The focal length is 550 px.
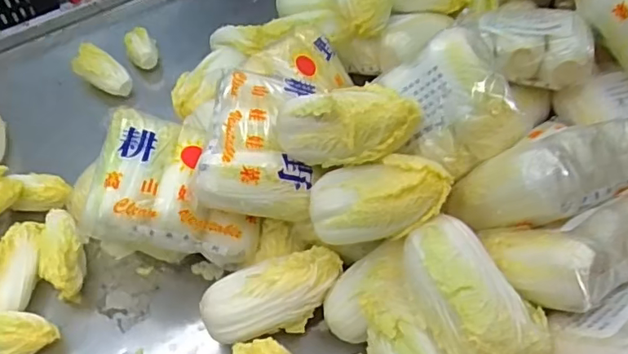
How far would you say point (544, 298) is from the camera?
0.44m

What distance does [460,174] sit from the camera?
0.53m

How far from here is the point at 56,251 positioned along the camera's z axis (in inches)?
24.69

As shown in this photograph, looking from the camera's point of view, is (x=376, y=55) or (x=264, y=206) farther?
(x=376, y=55)

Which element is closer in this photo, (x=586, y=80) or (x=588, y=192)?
(x=588, y=192)

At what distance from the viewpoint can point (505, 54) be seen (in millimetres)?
694

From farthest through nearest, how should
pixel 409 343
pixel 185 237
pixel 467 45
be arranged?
1. pixel 185 237
2. pixel 467 45
3. pixel 409 343

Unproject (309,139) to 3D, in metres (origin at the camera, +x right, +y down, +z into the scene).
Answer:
(-0.004, -0.036, 0.526)

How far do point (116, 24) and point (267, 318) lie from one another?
73.1 centimetres

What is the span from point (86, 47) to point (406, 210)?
633mm

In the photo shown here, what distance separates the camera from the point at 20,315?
1.949 ft

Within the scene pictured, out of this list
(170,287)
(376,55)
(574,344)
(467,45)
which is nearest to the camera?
(574,344)

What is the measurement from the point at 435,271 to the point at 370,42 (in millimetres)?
435

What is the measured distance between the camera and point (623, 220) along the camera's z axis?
1.550 ft

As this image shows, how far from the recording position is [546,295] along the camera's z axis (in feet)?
1.42

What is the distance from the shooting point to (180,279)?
65.2cm

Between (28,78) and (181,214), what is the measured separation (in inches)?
24.25

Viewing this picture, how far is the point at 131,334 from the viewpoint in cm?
61.2

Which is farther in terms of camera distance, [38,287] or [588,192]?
[38,287]

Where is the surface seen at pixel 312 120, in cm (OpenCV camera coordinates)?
(-0.1, -5.3, 51.6)

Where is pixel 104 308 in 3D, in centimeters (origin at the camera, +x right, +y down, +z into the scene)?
(-24.1, 15.1, 63.4)

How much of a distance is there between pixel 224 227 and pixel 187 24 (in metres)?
0.58

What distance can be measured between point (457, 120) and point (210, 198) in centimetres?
24.8
